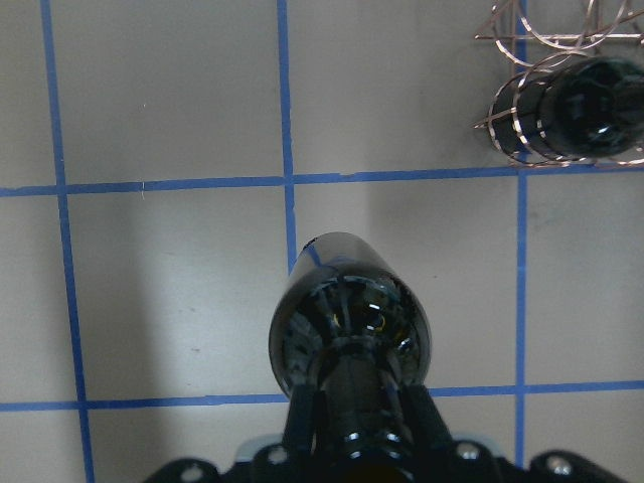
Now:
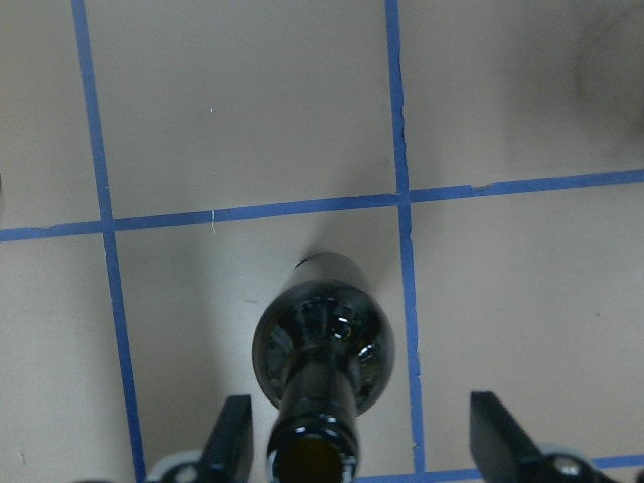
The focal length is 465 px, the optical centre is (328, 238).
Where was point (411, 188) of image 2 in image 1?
[294, 173]
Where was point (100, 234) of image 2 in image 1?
[55, 196]
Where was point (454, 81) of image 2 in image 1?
[329, 93]
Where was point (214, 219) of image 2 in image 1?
[144, 189]
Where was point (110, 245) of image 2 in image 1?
[63, 204]
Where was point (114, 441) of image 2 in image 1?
[60, 358]
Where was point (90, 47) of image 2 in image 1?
[53, 52]
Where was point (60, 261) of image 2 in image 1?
[24, 215]
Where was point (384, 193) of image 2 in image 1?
[274, 175]
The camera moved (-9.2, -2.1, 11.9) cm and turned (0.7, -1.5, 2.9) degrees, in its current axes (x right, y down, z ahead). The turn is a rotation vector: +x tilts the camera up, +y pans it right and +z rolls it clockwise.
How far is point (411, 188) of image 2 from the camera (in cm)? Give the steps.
Same point in image 1: (294, 173)
Lens distortion: small
With the camera's turn undone = (294, 173) rotated by (-0.7, 1.5, -2.9) degrees = (303, 180)
Disparity in x = 303 - 411 = -108 px
Pixels from centre = 303 - 328 = -25 px
Depth = (focal length × move right - pixels from centre × move ahead) / disparity = (465 × (-9.2) - (-25) × 11.9) / (-108) = (-4278 - (-297.5)) / (-108) = -3980.5 / (-108) = 36.9 cm
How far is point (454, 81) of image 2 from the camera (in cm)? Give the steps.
Same point in image 1: (329, 93)
Lens distortion: small
With the camera's turn undone = (329, 93) rotated by (-0.7, 1.5, -2.9) degrees = (334, 99)
Disparity in x = 334 - 454 = -120 px
Pixels from centre = 334 - 328 = 6 px
Depth = (focal length × move right - pixels from centre × move ahead) / disparity = (465 × (-9.2) - 6 × 11.9) / (-120) = (-4278 - 71.4) / (-120) = -4349.4 / (-120) = 36.2 cm
